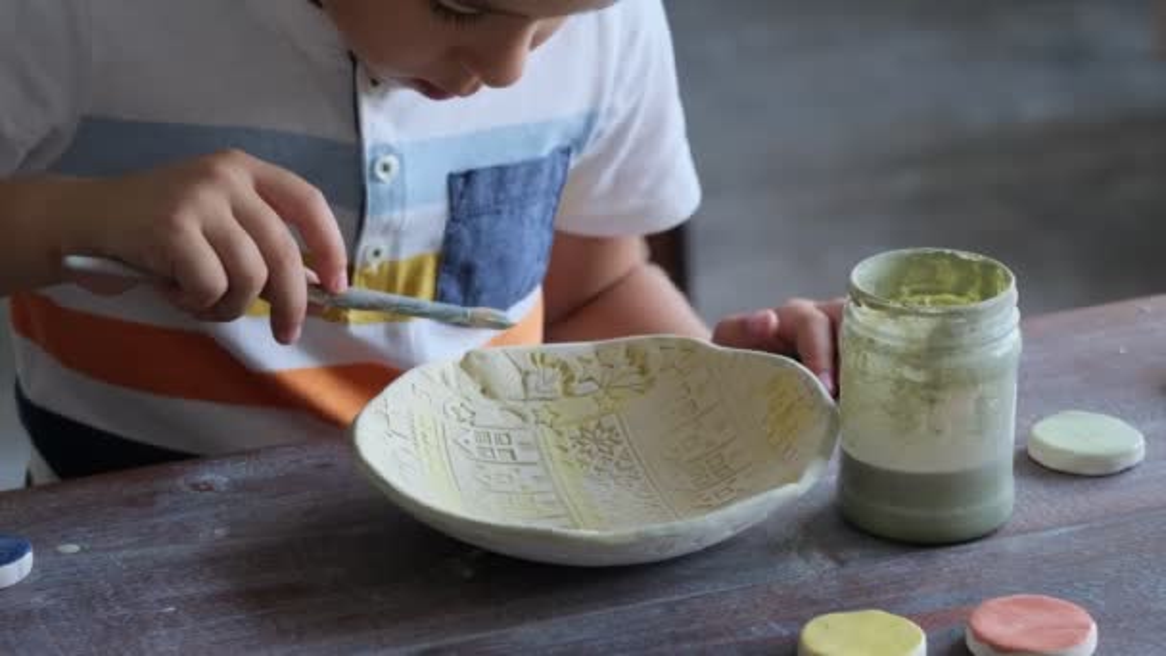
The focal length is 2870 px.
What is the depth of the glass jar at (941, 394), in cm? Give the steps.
Edges: (930, 247), (930, 544)
Real size ≈ 11.3 cm
Size in the image = 544 − 247 = 297 px
Depth = focal length × real size / size in the image = 2870 × 11.3 / 297 = 109.2 cm
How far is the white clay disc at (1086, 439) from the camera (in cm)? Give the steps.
Edges: (1027, 436), (1146, 450)
Real size ≈ 4.7 cm
Size in the image = √((1146 − 1027)² + (450 − 436)²) = 120 px
Depth = focal length × real size / size in the image = 2870 × 4.7 / 120 = 112.4 cm
